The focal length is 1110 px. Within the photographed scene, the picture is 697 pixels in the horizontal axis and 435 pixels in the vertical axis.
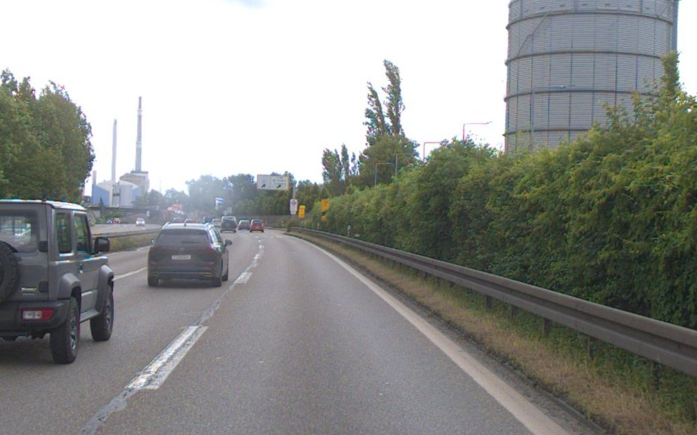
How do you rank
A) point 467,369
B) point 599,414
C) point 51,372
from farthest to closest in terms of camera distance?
point 467,369 > point 51,372 > point 599,414

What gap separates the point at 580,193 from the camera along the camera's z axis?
43.5 ft

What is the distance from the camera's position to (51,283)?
1100cm

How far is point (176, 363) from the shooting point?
12132 mm

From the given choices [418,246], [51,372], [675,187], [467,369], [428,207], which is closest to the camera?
[675,187]

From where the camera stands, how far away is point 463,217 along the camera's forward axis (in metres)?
24.2

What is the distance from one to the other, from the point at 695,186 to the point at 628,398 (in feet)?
5.59

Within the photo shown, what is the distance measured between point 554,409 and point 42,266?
4.99m

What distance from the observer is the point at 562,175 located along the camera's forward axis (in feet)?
49.4

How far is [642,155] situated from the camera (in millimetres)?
11311

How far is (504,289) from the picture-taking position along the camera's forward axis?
15757 mm

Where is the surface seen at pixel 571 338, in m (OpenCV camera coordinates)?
(2.45, 1.26, 12.20)

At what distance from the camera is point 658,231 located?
35.8 ft

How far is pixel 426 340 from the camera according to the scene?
49.1 feet

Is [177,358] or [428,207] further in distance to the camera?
[428,207]

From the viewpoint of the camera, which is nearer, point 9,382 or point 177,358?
point 9,382

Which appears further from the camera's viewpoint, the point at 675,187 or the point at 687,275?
the point at 687,275

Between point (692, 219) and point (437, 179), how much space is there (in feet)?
55.3

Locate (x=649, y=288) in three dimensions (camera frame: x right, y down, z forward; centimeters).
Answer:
(305, 69, 1133)

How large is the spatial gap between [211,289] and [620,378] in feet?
57.3

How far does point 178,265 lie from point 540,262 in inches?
414

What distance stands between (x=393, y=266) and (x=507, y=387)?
72.6ft

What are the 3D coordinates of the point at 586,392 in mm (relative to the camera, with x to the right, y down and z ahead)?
(2027, 1426, 9498)
